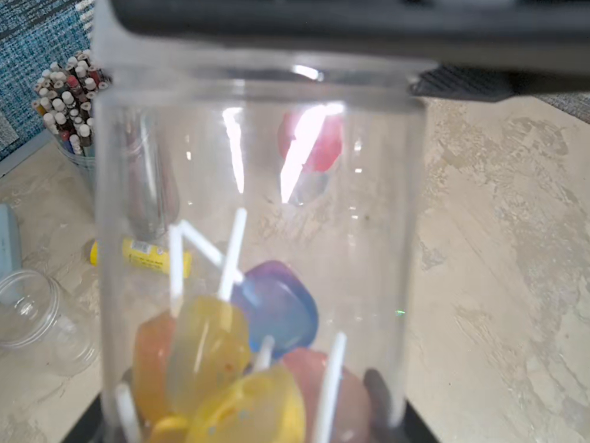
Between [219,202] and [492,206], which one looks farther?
[492,206]

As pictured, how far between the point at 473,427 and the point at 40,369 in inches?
15.47

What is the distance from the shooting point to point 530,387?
1.349 feet

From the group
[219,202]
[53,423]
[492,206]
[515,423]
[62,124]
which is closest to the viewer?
[219,202]

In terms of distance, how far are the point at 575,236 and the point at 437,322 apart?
0.661 ft

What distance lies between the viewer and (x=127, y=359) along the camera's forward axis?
0.066 metres

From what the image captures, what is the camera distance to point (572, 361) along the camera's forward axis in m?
0.426

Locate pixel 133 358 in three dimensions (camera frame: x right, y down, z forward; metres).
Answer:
(-0.026, 0.020, 0.065)

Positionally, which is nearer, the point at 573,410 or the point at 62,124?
the point at 62,124

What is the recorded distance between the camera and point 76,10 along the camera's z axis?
45.2 cm

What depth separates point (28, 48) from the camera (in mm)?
427

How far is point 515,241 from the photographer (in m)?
0.478

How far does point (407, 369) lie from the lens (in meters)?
0.403

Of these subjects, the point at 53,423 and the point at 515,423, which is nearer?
the point at 53,423

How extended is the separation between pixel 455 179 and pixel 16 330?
471 mm

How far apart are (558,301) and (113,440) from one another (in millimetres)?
486

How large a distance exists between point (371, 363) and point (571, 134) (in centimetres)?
45.0

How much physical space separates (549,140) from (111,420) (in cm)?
61.6

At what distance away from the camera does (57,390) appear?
0.358 metres

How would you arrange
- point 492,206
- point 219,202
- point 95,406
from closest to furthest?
point 219,202, point 95,406, point 492,206

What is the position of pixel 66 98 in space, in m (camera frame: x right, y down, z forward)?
(-0.168, -0.084, 0.267)

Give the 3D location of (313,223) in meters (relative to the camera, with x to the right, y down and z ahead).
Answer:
(0.002, 0.000, 0.062)

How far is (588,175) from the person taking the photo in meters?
0.531
